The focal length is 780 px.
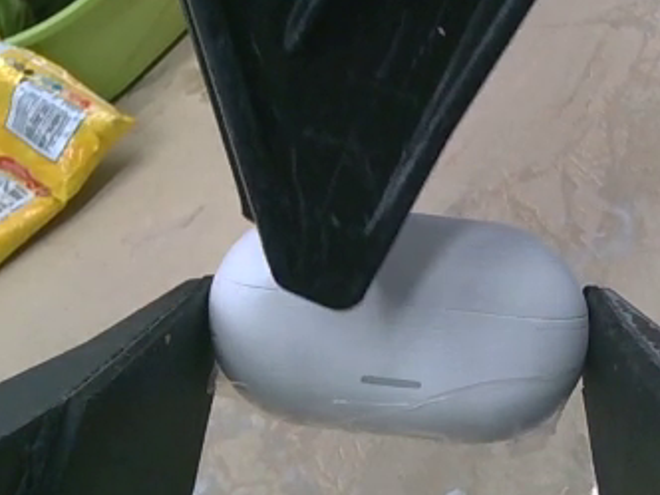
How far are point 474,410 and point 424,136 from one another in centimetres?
5.1

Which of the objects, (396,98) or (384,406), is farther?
(384,406)

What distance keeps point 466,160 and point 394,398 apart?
28.2cm

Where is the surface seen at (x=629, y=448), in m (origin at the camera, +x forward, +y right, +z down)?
(0.111, 0.044, 0.030)

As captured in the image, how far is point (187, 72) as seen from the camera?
0.563m

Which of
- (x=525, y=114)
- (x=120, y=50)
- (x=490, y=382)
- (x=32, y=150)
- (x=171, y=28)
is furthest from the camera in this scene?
(x=171, y=28)

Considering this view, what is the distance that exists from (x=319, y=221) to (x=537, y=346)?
0.150 feet

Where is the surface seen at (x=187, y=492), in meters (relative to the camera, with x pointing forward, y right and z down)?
(0.138, -0.023, 0.041)

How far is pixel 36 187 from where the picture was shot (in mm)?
485

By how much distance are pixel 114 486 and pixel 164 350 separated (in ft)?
0.075

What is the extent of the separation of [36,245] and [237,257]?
37.6 cm

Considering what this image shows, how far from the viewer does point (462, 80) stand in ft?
0.318

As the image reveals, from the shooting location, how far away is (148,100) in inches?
21.92

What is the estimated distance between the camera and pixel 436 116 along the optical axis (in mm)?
99

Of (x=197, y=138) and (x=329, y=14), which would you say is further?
(x=197, y=138)

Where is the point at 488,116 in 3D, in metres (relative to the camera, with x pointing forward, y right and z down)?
(0.415, 0.087, -0.072)

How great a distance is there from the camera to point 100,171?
1.681 ft

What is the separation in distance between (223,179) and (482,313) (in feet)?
1.145

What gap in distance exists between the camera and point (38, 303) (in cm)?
44.2

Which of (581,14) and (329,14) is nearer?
(329,14)

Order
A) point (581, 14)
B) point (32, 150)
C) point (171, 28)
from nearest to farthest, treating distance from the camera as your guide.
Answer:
point (581, 14) → point (32, 150) → point (171, 28)

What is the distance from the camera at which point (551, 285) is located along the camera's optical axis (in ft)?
0.419

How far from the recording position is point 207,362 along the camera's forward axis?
0.145 m
